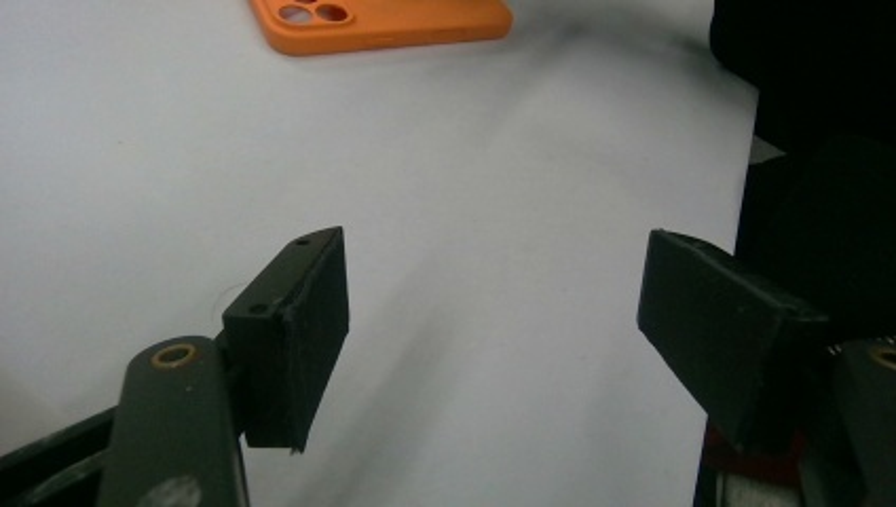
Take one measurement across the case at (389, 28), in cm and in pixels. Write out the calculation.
Actual size ≈ 14.8 cm
Edges: (260, 28), (510, 28)
Size in pixels = 510 - 260 = 250 px
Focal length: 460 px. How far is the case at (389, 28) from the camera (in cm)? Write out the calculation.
Depth = focal length · actual size / size in pixels = 460 · 14.8 / 250 = 27.2 cm
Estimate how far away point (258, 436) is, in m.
0.071
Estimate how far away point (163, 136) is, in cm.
19.0
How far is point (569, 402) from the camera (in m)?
0.167
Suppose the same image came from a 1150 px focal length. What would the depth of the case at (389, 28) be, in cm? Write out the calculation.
Depth = focal length · actual size / size in pixels = 1150 · 14.8 / 250 = 68.1 cm
